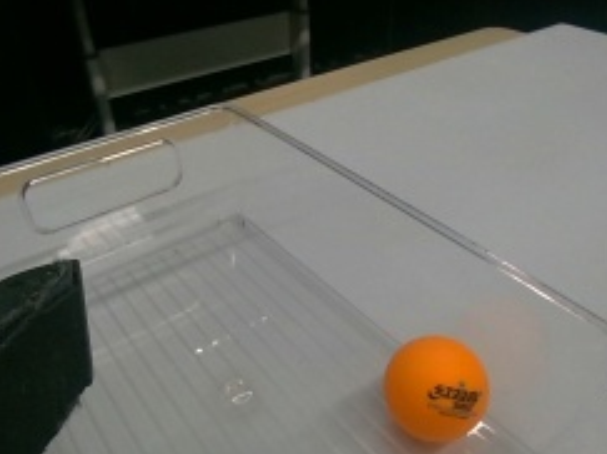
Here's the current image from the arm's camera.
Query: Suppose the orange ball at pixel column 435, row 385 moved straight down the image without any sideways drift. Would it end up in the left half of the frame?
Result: No.
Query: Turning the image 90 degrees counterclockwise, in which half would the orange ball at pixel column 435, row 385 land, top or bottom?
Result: Top.
